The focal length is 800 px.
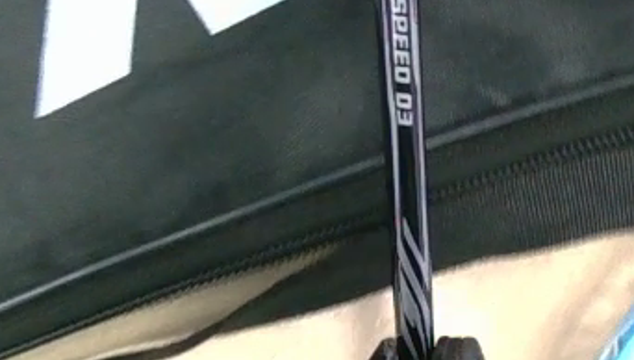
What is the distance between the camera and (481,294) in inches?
6.54

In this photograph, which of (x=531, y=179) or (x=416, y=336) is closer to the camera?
(x=416, y=336)

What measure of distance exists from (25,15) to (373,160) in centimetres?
5.9

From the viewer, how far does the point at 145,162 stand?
0.460 ft

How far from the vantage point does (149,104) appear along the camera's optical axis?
0.452ft

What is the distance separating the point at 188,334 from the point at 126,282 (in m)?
0.020

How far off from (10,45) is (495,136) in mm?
81

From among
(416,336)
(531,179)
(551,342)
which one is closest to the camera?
(416,336)

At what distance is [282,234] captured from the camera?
0.487 feet

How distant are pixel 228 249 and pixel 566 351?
0.262ft

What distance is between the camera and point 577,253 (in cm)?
16.5

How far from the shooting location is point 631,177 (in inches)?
5.90

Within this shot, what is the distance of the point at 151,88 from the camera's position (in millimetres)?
137

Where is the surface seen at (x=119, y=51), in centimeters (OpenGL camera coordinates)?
(-3.0, 2.0, -13.5)

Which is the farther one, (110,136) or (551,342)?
(551,342)

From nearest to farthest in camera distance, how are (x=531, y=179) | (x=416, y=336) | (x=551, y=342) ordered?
(x=416, y=336), (x=531, y=179), (x=551, y=342)

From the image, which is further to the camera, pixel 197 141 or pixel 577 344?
pixel 577 344

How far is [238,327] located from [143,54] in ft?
0.179

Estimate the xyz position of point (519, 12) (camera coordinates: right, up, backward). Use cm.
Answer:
(3.7, 3.0, -14.1)

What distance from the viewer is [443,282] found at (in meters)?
0.164

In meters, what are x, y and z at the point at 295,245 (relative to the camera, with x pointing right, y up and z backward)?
(-0.003, -0.012, -0.150)

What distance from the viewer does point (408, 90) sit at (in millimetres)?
127

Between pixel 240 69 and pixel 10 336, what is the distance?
0.058 metres
